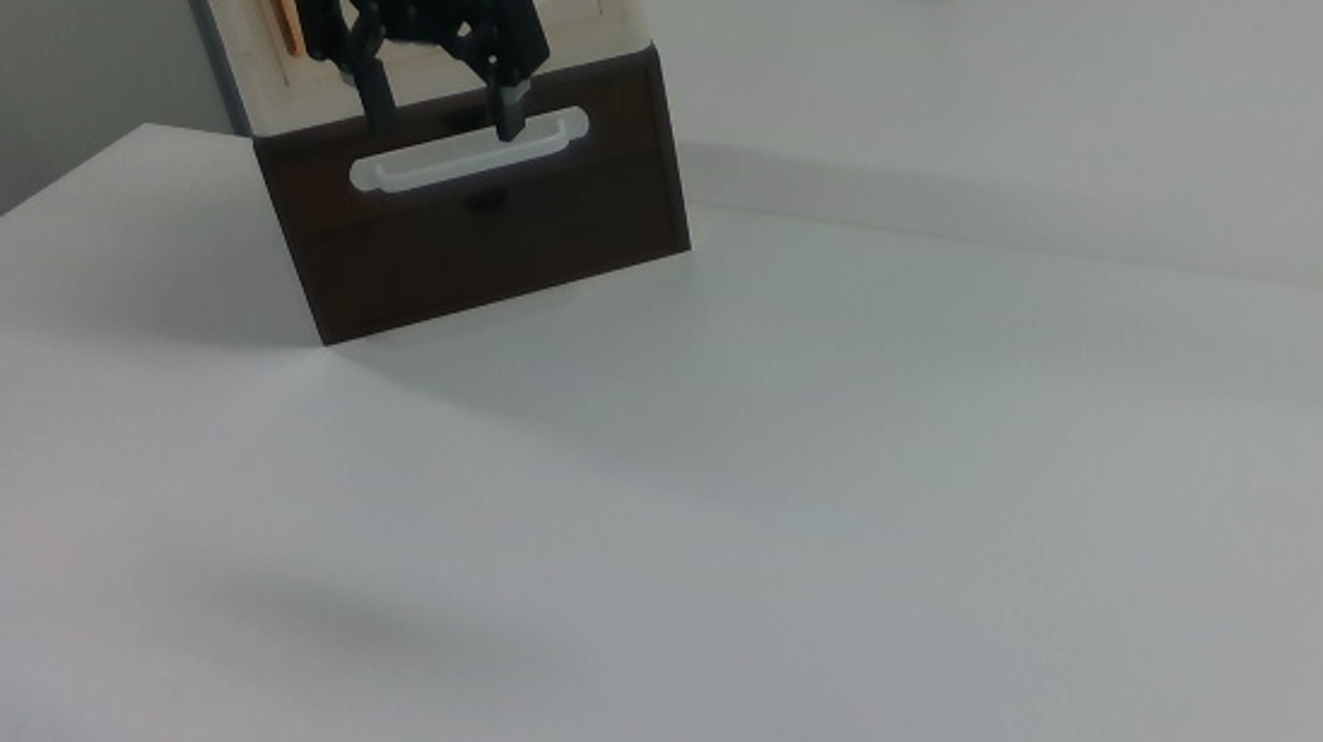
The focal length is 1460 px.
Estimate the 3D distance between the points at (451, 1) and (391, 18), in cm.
4.6
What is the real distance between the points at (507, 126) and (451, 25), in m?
0.068
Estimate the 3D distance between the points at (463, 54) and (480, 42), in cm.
1.3
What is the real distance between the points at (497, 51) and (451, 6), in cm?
4.3
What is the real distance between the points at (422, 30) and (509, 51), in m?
0.052
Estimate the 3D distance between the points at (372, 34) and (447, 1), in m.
0.058
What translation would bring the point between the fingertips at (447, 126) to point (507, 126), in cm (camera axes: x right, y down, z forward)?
4.1, 0.3, -3.0
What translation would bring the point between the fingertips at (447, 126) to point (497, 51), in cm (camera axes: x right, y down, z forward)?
3.7, -3.9, -4.0
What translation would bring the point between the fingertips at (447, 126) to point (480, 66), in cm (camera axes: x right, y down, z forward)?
3.0, -2.8, -5.5
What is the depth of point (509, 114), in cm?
85.4
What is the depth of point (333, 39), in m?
0.881
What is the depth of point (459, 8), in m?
0.819
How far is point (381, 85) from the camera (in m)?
0.895
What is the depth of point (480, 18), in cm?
84.3
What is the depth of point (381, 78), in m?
0.894
